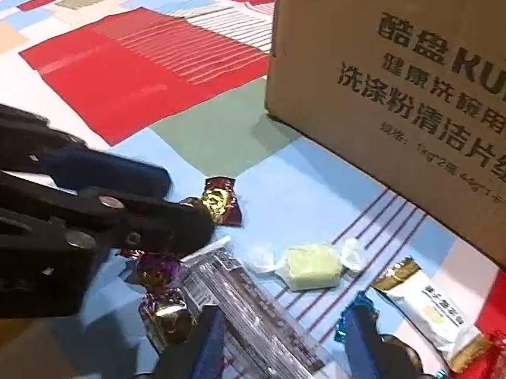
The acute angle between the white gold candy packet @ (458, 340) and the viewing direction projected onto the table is 33°.
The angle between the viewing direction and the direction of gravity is 45°.
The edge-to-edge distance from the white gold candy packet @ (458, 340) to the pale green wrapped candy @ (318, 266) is 17mm.
